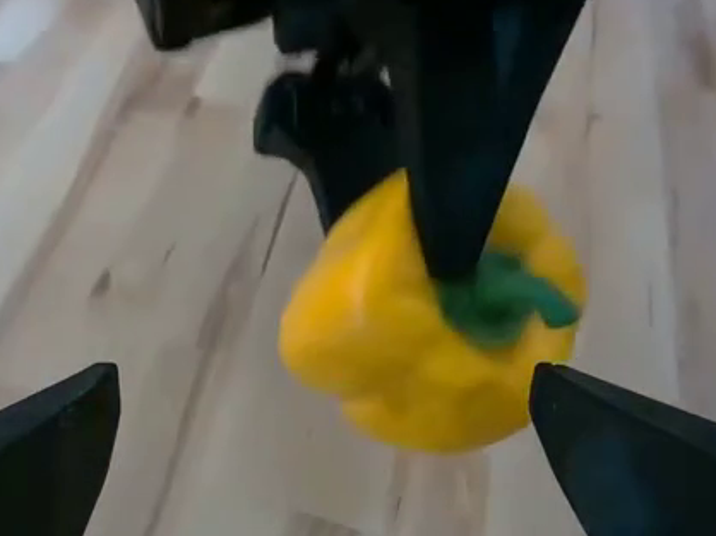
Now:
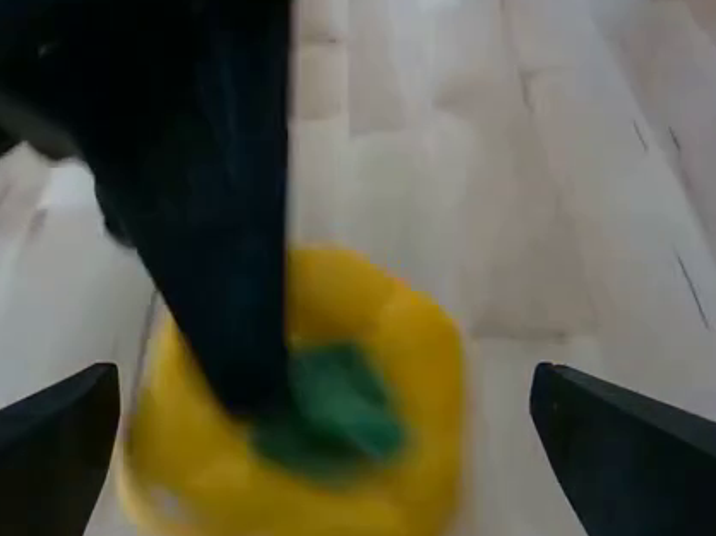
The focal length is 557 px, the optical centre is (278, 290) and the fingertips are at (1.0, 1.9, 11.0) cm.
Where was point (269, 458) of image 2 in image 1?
[450, 320]
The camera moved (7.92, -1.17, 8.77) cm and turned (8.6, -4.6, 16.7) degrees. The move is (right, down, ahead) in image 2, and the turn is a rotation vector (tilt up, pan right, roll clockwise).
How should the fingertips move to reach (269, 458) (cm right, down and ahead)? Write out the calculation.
Match in image 1: (450, 320)
Lens distortion: small
Corrected for the turn = (450, 320) rotated by (-8.6, 4.6, -16.7) degrees = (516, 346)
Shift in x = 516 - 269 = 247 px
Pixels from centre = 516 - 278 = 238 px
Depth = (focal length * move right - pixels from centre * move ahead) / shift = (557 * 7.92 - 238 * 8.77) / 247 = (4411.44 - 2087.26) / 247 = 2324.18 / 247 = 9.4 cm
Right of the camera = (x - centre x) * depth / focal length = (269 - 278) * 9.4 / 557 = -0.2 cm
Down from the camera = (y - centre y) * depth / focal length = (458 - 290) * 9.4 / 557 = 2.8 cm
From the fingertips = (right, down, depth) - fingertips = (-0.2, 2.8, 9.4) - (1.0, 1.9, 11.0) = (-1.2, 0.9, -1.6) cm
Between the fingers? yes
